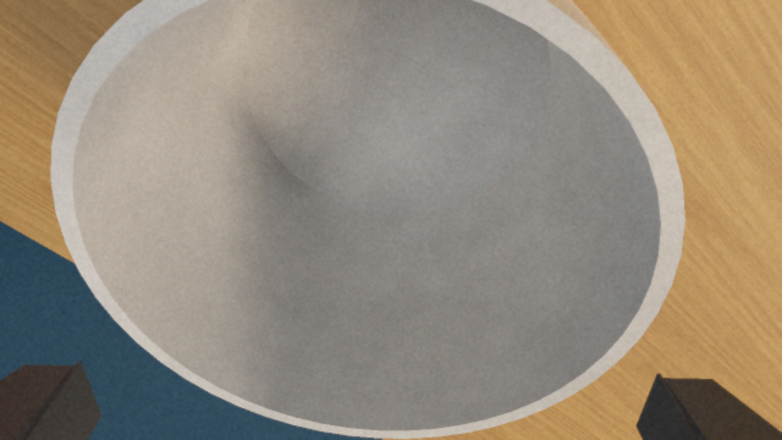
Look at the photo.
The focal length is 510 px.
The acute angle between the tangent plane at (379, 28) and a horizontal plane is 0 degrees.
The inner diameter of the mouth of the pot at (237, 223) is 11.8 centimetres.
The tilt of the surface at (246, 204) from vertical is 4 degrees.
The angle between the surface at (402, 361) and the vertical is 1 degree.
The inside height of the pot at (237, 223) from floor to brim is 9.5 centimetres.
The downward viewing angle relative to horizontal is 52 degrees.
